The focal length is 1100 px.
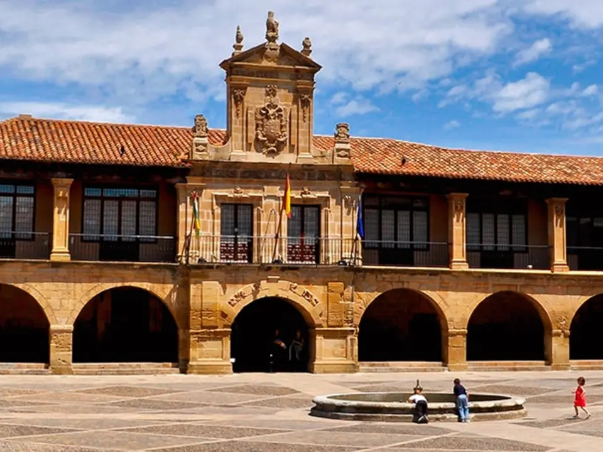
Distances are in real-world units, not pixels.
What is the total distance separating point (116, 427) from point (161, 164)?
586 inches

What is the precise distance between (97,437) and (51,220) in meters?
16.6

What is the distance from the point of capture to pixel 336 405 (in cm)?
2377

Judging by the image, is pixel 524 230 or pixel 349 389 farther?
pixel 524 230

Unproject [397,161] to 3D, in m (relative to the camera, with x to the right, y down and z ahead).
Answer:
(3.40, -2.28, 38.77)

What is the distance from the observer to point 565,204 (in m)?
39.8

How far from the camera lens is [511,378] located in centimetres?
3424

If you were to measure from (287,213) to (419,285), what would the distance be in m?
5.48

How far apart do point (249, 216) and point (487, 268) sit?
29.3 ft

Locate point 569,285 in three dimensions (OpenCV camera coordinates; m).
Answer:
(9.57, 2.12, 38.88)

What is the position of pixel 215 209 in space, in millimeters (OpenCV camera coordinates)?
(-2852, -529, 36278)

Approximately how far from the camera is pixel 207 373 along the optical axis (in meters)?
35.1

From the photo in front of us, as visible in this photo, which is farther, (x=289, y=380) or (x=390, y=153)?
(x=390, y=153)

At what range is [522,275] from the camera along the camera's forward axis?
3843 cm

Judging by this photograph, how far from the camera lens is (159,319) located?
1517 inches

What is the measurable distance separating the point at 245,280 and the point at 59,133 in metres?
8.44

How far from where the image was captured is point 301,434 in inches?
836

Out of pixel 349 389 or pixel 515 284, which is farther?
pixel 515 284

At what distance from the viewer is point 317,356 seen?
3597 centimetres

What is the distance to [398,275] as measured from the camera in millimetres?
37206

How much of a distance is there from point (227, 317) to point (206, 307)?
2.53 feet
